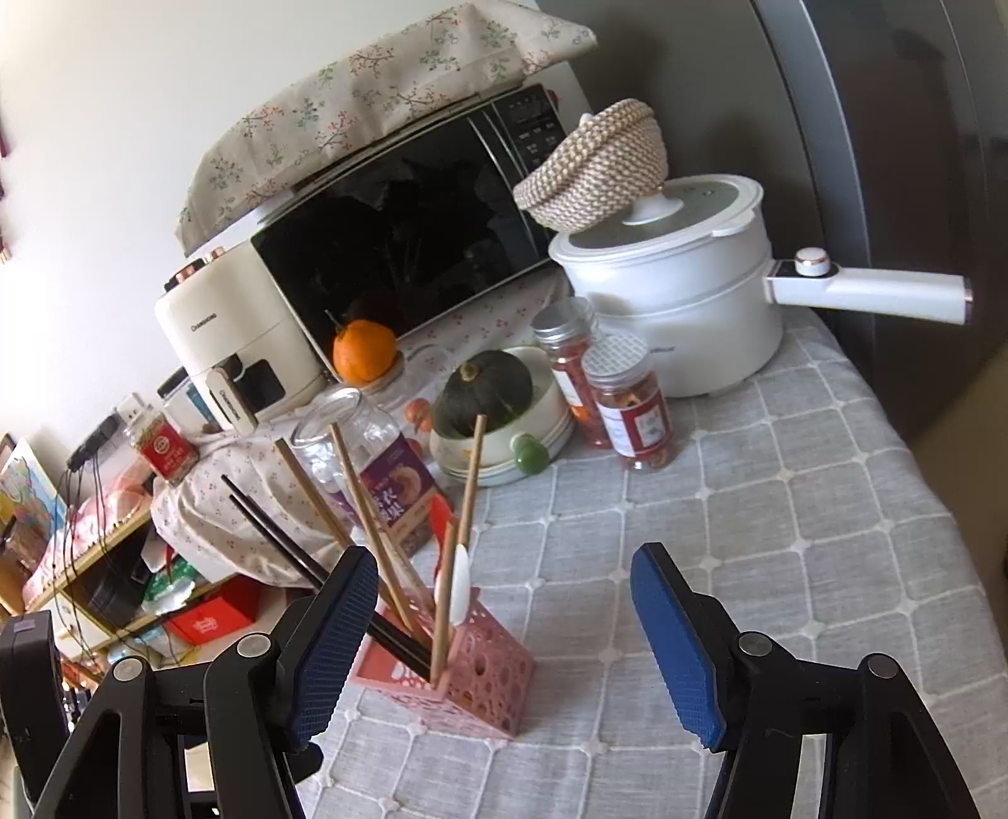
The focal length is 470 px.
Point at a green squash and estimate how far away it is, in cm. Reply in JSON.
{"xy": [491, 385], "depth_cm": 47.8}
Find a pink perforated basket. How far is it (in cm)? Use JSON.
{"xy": [481, 692], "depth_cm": 25.8}
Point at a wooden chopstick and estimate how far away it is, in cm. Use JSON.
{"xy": [397, 593], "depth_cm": 26.6}
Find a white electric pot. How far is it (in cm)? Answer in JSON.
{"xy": [680, 271], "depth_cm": 37.2}
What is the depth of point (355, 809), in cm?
25.8
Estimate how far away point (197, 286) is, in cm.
59.0
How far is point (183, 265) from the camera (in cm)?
79.1
